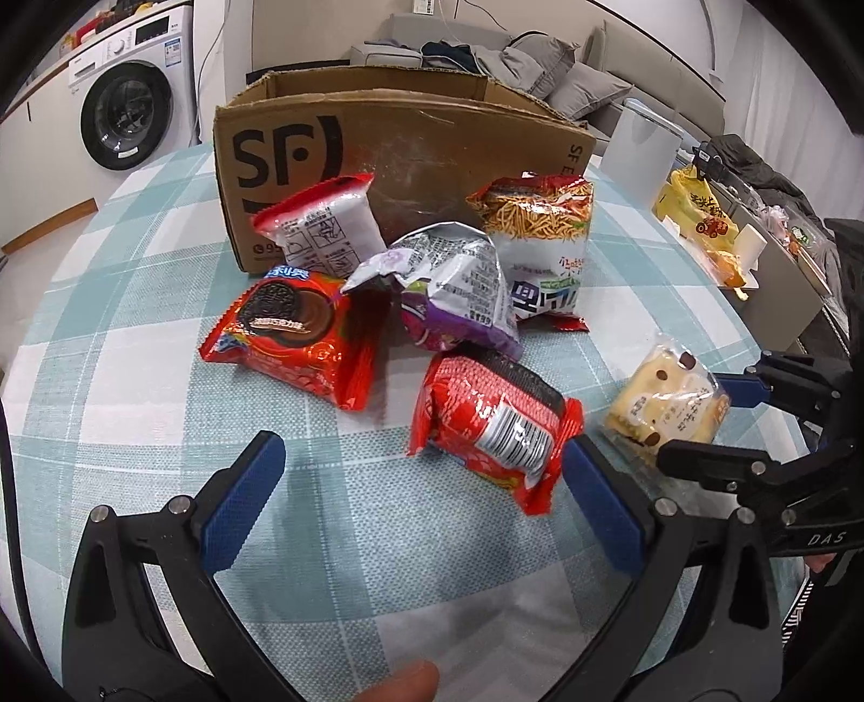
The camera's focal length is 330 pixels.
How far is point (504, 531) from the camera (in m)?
0.142
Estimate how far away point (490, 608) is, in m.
0.116
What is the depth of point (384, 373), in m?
0.190
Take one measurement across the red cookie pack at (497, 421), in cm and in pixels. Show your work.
Real size ≈ 5.6 cm
Endpoints: (473, 471), (524, 367)
Size in pixels = √((524 - 473)² + (471 - 367)²) = 116 px
